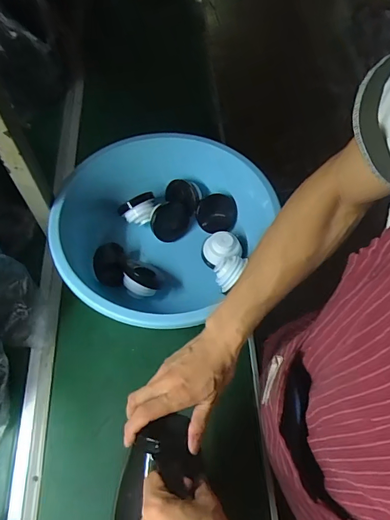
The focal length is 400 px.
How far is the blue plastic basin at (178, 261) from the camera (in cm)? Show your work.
Opposite edges: (210, 139), (98, 313)
Actual size ≈ 36.5 cm
Apparent size = √((210 − 98)² + (313 − 139)²) = 207 px
Depth = focal length × actual size / apparent size = 400 × 36.5 / 207 = 70.5 cm
